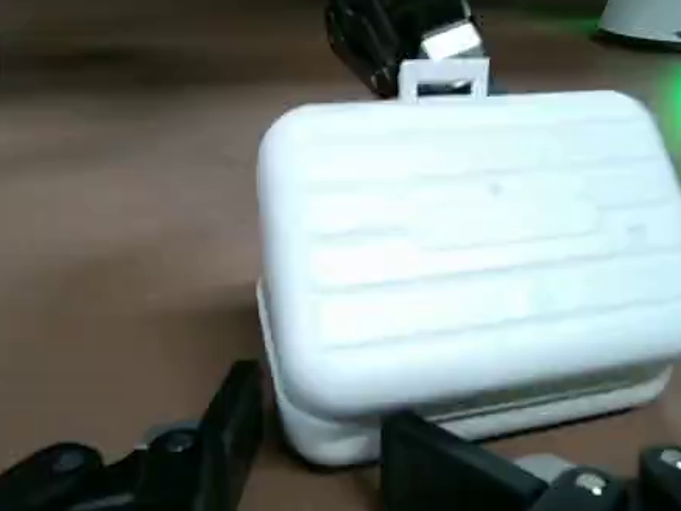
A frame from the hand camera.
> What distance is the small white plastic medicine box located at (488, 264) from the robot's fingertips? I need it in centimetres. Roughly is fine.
6 cm
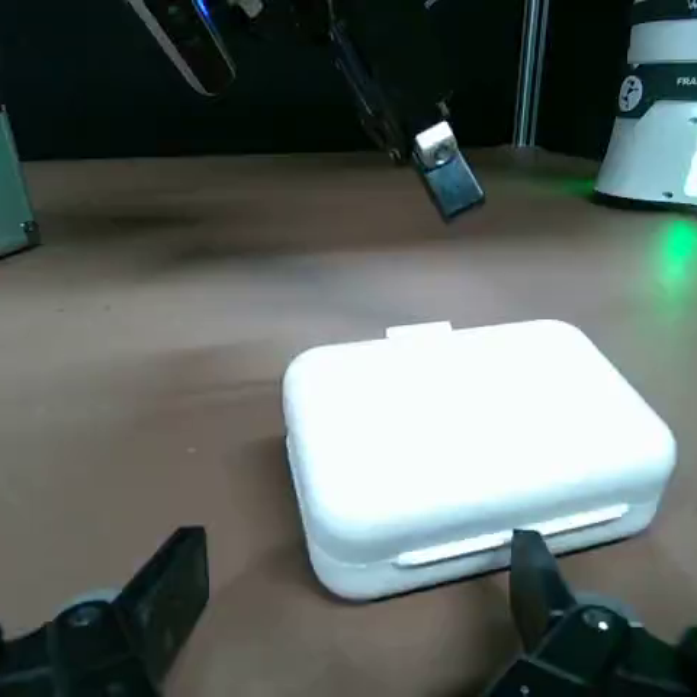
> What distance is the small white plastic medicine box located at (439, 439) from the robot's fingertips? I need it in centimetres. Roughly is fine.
4 cm
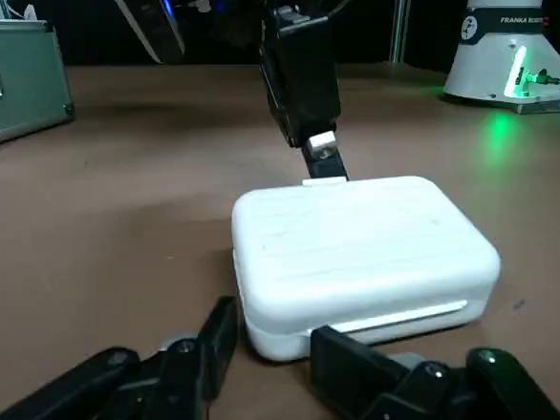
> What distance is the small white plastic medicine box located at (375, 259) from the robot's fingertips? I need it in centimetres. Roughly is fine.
5 cm
